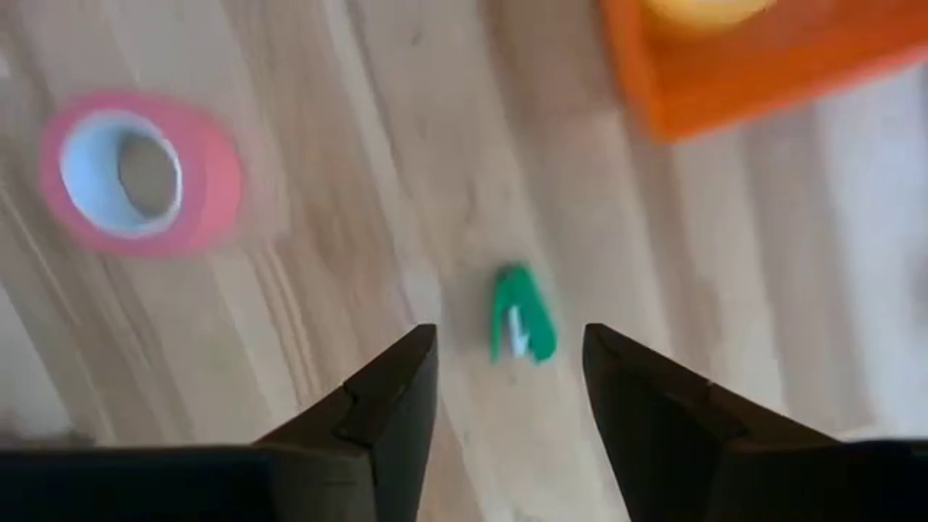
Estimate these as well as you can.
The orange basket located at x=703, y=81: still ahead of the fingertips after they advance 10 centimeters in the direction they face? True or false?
False.
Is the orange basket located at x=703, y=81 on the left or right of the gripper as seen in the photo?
right
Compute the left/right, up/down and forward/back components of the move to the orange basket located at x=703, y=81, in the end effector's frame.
5.8 centimeters right, then 5.7 centimeters up, then 5.3 centimeters forward.
